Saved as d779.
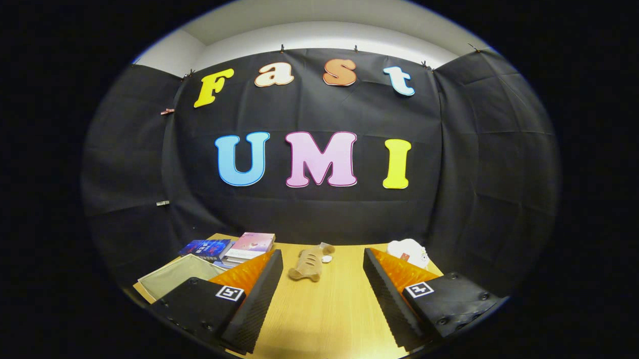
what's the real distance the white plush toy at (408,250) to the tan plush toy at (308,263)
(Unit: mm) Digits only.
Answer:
355
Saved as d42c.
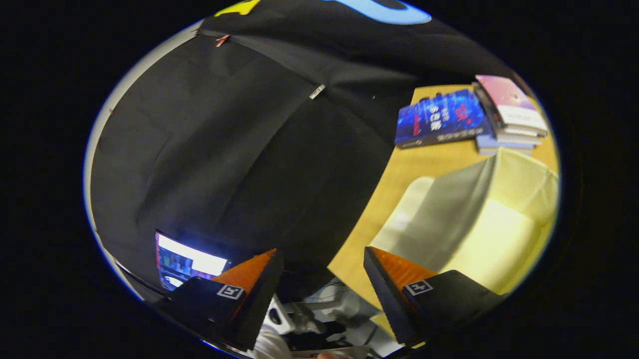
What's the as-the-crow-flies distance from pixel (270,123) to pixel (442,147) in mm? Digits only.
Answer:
657
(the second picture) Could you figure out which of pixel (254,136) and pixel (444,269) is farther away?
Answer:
pixel (254,136)
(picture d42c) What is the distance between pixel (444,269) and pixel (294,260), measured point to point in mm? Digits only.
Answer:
794
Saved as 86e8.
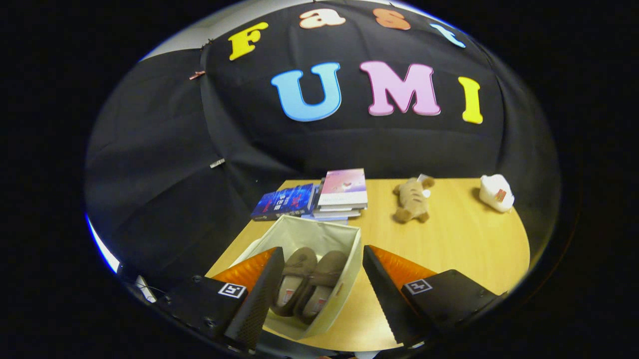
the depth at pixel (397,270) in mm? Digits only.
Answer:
94
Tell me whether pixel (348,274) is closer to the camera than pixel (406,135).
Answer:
Yes
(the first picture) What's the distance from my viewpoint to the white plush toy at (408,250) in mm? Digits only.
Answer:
458
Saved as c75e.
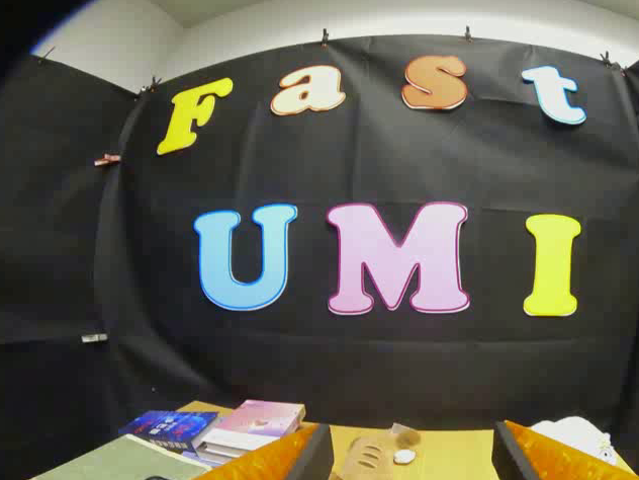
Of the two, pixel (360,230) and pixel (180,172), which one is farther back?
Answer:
pixel (180,172)
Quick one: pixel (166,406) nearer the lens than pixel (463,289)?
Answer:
No
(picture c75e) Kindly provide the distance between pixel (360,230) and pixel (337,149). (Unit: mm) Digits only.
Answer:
274
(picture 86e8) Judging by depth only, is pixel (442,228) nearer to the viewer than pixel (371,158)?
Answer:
Yes
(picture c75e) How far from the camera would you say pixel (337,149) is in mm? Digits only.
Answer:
898
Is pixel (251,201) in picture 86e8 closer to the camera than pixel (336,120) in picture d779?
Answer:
No
